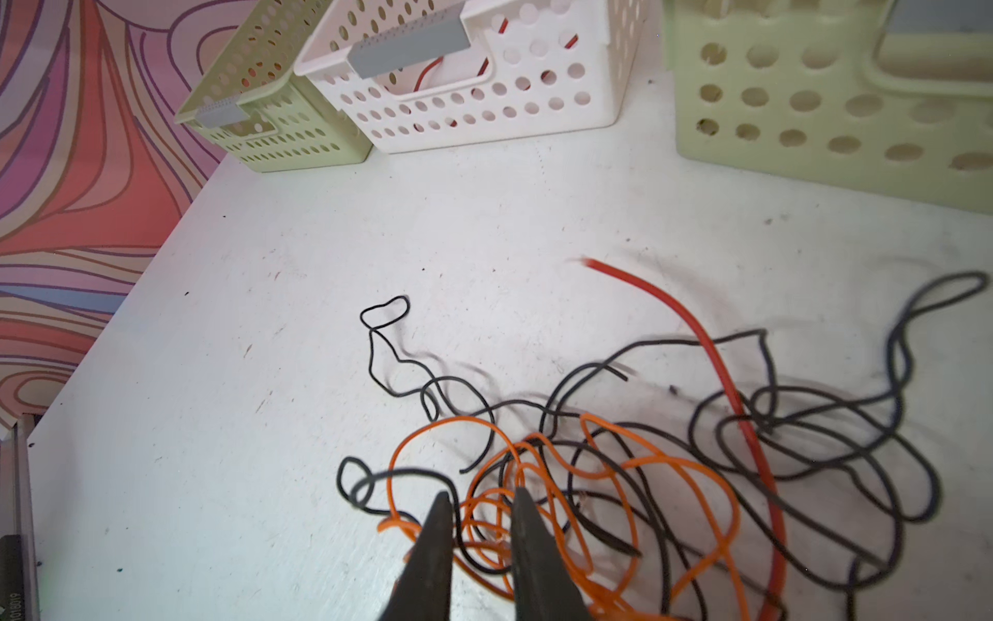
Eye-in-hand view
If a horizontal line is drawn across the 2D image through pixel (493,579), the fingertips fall above it.
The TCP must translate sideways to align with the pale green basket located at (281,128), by 16.4cm to the left.
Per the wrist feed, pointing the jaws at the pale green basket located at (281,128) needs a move up.
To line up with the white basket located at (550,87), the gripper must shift right.
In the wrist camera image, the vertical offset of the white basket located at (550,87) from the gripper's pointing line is 10.3cm up.
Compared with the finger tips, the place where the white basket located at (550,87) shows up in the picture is higher.
